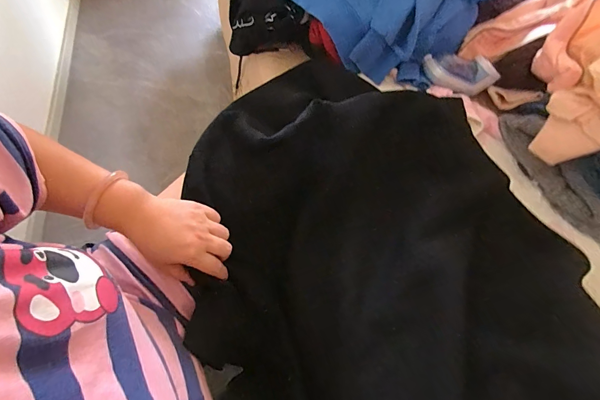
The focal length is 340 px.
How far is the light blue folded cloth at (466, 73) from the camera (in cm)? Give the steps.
Opposite edges: (423, 69), (499, 77)
Actual size ≈ 13.5 cm
Size in pixels = √((499 − 423)² + (77 − 69)²) = 76 px
Distance from the camera = focal length × actual size / size in pixels = 340 × 13.5 / 76 = 60.4 cm
